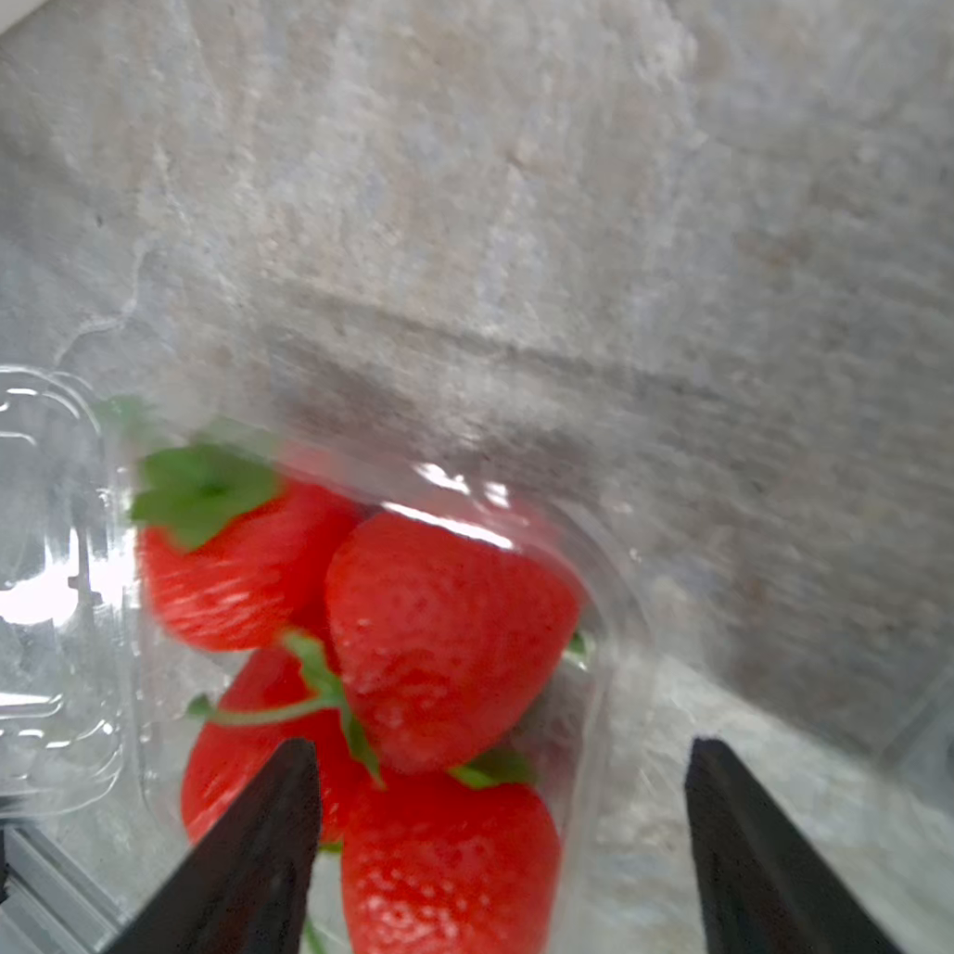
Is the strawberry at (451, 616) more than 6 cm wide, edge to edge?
No.
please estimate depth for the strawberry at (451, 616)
10.2 cm.
